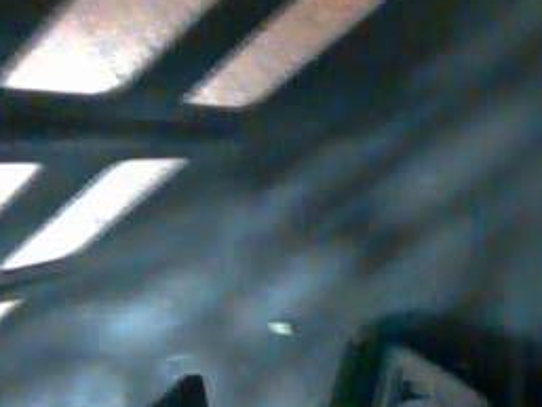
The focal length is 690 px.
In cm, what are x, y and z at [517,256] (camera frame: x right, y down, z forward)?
(3.4, 0.7, 9.1)

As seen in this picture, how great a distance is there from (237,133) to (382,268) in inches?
1.21

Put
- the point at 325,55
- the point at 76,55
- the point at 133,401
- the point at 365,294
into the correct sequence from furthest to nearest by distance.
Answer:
the point at 133,401 → the point at 365,294 → the point at 325,55 → the point at 76,55

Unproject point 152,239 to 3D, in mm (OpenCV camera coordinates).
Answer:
(-17, 5, 105)

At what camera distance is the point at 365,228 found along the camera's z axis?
0.327ft

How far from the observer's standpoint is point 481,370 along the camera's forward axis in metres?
0.095

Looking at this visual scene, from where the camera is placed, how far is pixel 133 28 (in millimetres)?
56

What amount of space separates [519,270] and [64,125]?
0.061 m

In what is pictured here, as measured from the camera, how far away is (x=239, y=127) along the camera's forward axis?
85 mm

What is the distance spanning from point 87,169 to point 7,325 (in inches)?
1.84

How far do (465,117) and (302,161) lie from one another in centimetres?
2.4

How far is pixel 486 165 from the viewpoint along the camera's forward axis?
0.090 meters

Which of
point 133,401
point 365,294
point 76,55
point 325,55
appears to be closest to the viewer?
point 76,55

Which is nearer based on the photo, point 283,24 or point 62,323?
point 283,24

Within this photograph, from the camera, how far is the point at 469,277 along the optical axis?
95 mm

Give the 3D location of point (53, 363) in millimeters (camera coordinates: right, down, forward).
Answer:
(-37, 27, 126)

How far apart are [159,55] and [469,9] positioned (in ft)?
0.140

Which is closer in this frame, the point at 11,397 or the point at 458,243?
the point at 458,243

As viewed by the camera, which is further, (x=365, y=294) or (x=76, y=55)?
(x=365, y=294)

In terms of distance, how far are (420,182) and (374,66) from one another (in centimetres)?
1.8

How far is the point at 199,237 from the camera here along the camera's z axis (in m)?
0.107

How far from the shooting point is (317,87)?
0.086 m

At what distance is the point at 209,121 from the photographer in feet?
0.261
